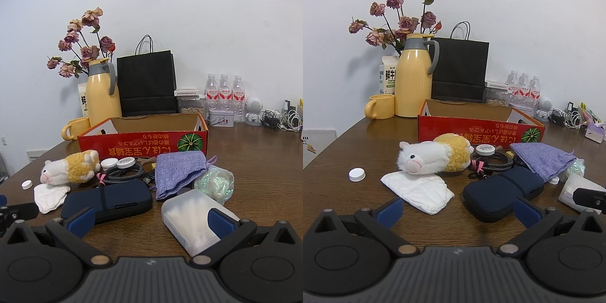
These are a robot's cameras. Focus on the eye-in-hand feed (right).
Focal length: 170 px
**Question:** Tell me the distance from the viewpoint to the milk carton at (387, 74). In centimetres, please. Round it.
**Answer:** 61 centimetres.

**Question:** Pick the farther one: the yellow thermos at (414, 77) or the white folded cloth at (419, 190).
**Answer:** That's the yellow thermos.

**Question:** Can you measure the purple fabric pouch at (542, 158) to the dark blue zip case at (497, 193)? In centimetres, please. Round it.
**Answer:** Just about 16 centimetres.

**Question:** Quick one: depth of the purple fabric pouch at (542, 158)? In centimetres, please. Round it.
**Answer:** Around 33 centimetres.

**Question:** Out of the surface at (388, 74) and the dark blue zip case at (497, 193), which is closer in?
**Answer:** The dark blue zip case at (497, 193) is nearer the lens.

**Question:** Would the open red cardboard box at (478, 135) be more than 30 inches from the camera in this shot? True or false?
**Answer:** false

